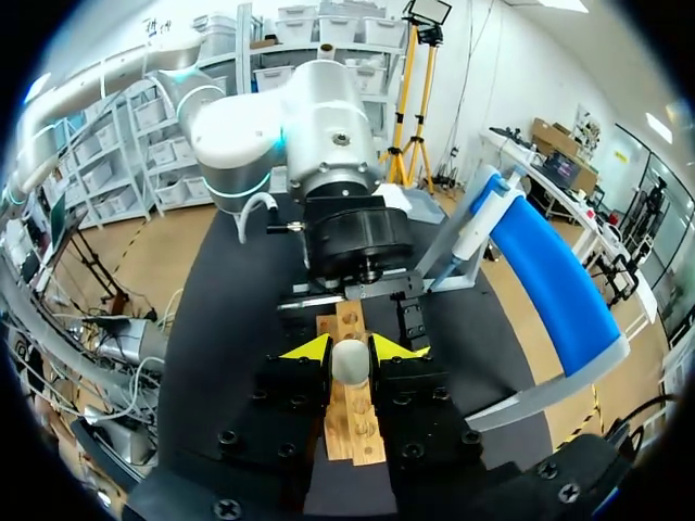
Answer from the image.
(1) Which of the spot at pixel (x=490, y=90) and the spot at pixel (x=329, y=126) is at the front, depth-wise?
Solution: spot at pixel (x=329, y=126)
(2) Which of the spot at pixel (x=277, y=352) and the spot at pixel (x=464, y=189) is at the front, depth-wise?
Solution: spot at pixel (x=277, y=352)
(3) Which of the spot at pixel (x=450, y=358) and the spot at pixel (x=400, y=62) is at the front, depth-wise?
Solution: spot at pixel (x=450, y=358)
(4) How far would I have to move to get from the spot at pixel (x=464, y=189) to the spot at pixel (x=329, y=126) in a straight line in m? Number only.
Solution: 2.74
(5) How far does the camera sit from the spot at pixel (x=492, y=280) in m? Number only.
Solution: 1.49
